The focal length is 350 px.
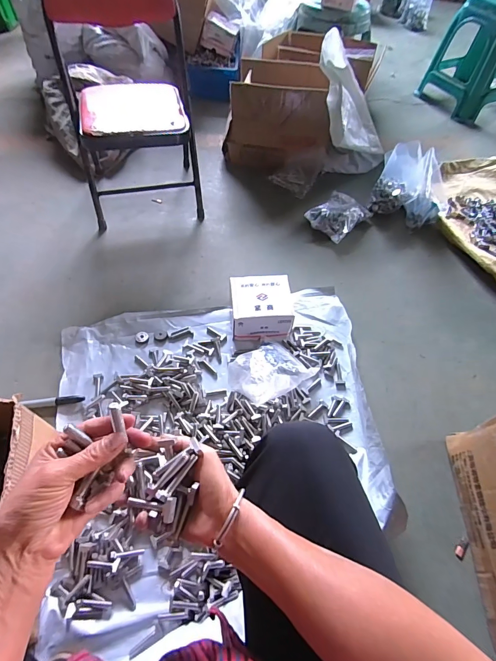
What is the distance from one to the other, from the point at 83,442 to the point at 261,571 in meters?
0.199

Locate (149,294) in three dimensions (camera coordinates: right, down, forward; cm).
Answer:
(-26.4, -9.6, 92.6)

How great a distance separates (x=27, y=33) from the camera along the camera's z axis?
4.481 ft

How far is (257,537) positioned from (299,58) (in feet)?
5.141

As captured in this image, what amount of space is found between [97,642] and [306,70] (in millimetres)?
1683

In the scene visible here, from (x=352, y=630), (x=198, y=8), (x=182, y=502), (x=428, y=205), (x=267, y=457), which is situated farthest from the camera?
(x=198, y=8)

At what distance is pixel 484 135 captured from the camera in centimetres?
153.1

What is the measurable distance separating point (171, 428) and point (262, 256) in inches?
22.37

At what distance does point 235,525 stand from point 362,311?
27.59 inches

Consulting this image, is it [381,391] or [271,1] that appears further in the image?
[271,1]

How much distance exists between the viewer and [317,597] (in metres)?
0.286

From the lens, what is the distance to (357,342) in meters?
0.852

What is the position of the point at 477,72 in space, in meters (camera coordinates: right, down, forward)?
(0.949, -1.067, 1.430)

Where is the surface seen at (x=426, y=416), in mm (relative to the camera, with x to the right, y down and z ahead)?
(406, 196, 783)

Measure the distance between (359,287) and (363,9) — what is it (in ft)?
4.177

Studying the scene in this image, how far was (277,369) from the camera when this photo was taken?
0.686 meters

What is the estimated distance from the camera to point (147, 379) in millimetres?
765

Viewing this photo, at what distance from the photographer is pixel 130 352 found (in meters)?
0.823

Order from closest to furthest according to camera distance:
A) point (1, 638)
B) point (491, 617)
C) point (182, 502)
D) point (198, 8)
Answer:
point (1, 638)
point (182, 502)
point (491, 617)
point (198, 8)

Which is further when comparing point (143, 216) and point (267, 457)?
point (143, 216)

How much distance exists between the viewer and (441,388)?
818mm

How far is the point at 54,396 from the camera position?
75.3 cm

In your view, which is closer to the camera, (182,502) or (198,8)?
(182,502)
